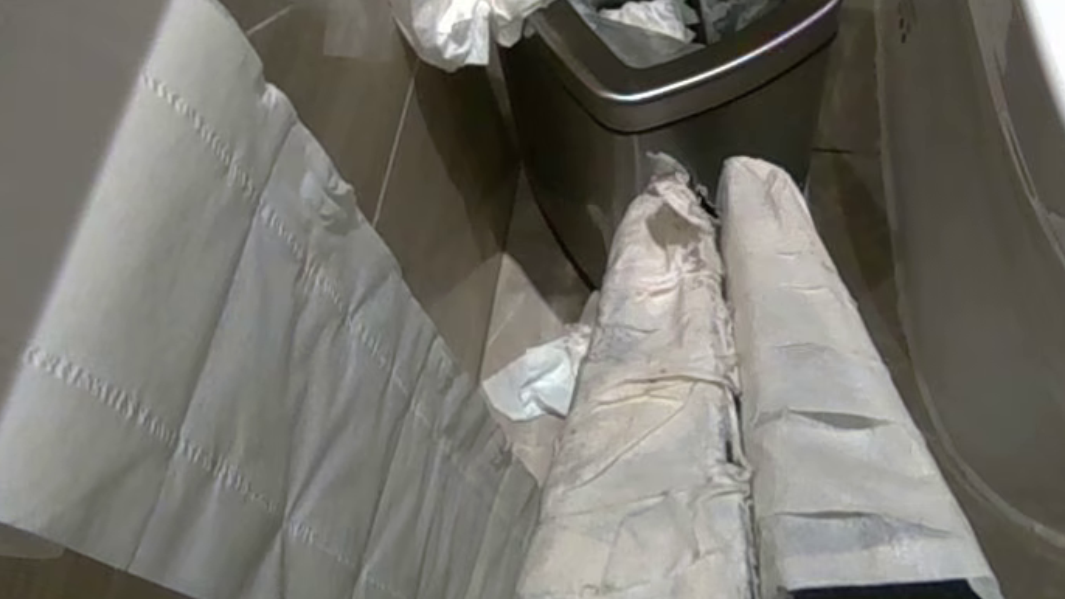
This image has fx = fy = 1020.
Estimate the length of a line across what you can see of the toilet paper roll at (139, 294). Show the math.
True size ≈ 10.8 cm
Endpoints: (66, 548), (223, 7)
Apparent size = √((223 − 66)² + (548 − 7)²) = 563 px
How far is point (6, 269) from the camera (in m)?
0.16
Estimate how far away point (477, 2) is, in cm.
61.1
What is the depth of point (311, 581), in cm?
26.8
